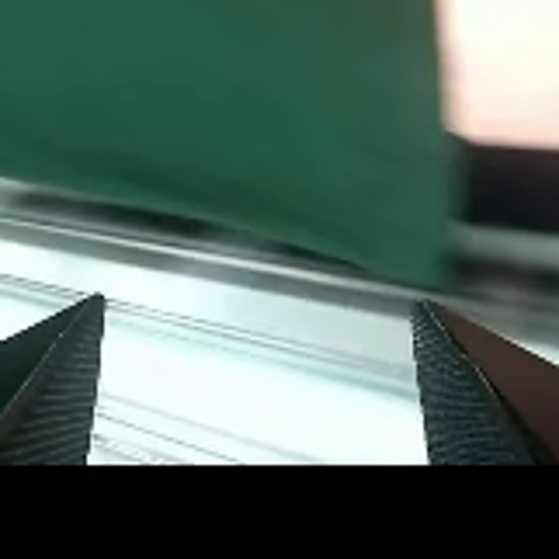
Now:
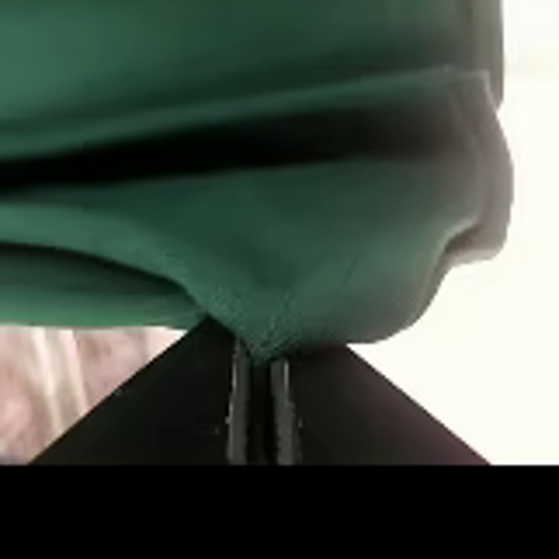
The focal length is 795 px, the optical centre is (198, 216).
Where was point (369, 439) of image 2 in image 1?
on the gripper
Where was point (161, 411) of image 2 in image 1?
on the gripper
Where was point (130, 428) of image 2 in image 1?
on the gripper
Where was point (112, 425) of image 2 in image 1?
on the gripper
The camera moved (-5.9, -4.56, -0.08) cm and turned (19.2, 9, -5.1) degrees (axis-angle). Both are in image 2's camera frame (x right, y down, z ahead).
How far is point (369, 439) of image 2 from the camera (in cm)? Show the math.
Match in image 1: it moves with the camera, so can't triangulate
Depth ≈ 10.9 cm
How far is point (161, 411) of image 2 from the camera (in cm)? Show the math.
Match in image 1: it moves with the camera, so can't triangulate
Depth ≈ 11.6 cm
